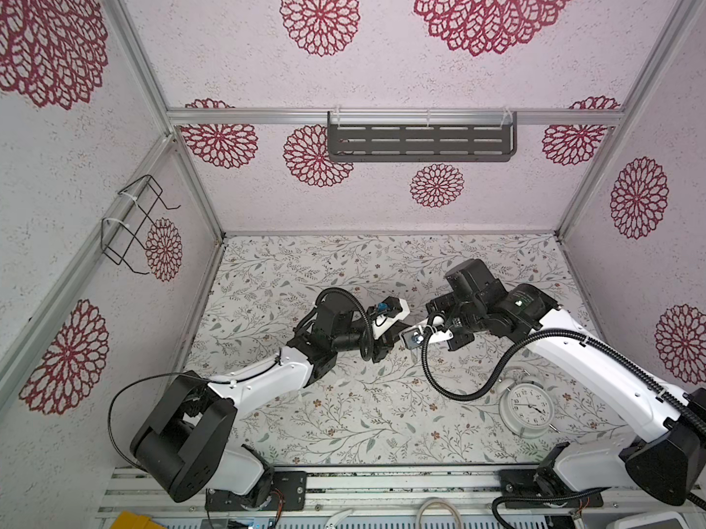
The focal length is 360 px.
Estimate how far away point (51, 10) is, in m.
0.629
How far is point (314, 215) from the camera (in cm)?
122.6
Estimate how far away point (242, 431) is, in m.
0.835
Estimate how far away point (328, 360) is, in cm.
64.6
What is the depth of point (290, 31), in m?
0.810
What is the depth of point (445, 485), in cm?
77.5
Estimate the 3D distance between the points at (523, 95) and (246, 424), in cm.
105.7
